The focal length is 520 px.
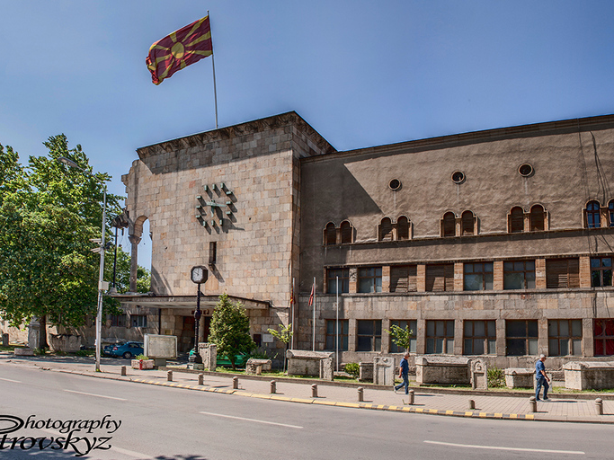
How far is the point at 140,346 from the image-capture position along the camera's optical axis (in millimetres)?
40330

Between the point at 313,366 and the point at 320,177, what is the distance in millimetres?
12882

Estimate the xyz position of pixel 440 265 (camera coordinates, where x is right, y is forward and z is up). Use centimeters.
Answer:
(761, 2995, -203)

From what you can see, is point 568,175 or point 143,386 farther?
point 568,175

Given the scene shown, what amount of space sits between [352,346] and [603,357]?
13038 millimetres

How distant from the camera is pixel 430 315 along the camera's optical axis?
29.5 metres

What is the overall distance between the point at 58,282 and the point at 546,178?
104 feet

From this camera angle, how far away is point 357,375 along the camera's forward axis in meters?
26.8

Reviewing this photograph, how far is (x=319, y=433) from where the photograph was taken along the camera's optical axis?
504 inches

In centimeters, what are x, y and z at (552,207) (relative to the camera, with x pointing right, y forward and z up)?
(1301, 2781, 122)

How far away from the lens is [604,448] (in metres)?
11.4

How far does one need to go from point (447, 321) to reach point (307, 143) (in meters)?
15.0

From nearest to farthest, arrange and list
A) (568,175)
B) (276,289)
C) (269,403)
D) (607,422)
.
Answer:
(607,422) → (269,403) → (568,175) → (276,289)

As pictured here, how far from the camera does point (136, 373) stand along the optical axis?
1091 inches

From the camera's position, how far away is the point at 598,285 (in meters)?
26.5

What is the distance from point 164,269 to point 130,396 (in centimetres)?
1925

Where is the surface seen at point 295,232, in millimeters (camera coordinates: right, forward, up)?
(-750, 33527, -143)

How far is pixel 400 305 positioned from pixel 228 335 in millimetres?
10047

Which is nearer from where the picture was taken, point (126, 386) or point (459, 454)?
point (459, 454)

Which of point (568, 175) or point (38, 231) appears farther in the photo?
point (38, 231)

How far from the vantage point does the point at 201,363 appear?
31681 mm

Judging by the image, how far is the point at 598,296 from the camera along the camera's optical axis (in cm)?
2620

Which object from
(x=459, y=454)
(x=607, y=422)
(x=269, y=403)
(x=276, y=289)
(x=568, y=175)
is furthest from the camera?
(x=276, y=289)
